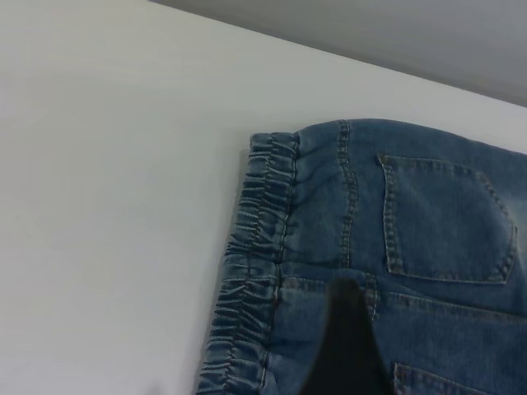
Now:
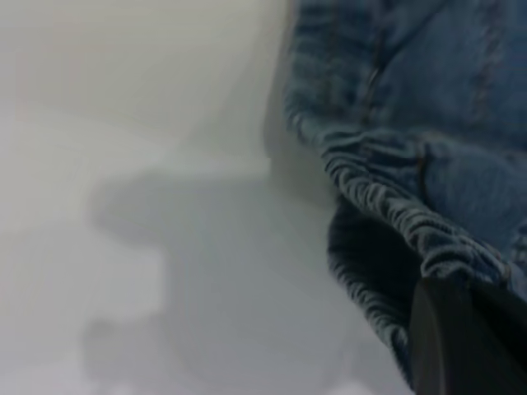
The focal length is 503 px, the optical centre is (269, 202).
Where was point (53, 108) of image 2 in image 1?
[96, 230]
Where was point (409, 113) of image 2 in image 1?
[309, 237]
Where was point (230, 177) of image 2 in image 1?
[202, 274]
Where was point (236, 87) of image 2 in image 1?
[207, 222]
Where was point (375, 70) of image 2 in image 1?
[288, 213]
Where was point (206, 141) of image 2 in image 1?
[188, 252]
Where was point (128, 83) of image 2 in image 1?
[142, 218]
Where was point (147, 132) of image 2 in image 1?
[152, 246]
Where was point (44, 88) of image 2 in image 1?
[92, 219]
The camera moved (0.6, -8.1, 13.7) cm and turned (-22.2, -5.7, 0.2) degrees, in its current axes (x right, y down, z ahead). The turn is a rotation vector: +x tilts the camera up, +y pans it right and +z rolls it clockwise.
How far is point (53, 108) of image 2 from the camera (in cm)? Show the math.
Match in image 1: (96, 230)
Lens distortion: small
Corrected for the turn = (96, 230) rotated by (22.2, 5.7, -0.2) degrees = (143, 31)
Parallax in x = 143 - 53 = 90 px
Pixels from centre = 143 - 269 = -126 px
Depth = (focal length × move right - pixels from centre × move ahead) / parallax = (503 × 0.6 - (-126) × 13.7) / 90 = (301.8 - (-1726.2)) / 90 = 2028 / 90 = 22.5 cm
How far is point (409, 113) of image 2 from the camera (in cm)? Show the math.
Match in image 1: (309, 237)
Lens distortion: small
Corrected for the turn = (309, 237) rotated by (22.2, 5.7, -0.2) degrees = (364, 35)
Parallax in y = 35 - 113 = -78 px
Pixels from centre = 35 - 202 = -167 px
Depth = (focal length × move down - pixels from centre × move ahead) / parallax = (503 × (-8.1) - (-167) × 13.7) / (-78) = (-4074.3 - (-2287.9)) / (-78) = -1786.4 / (-78) = 22.9 cm
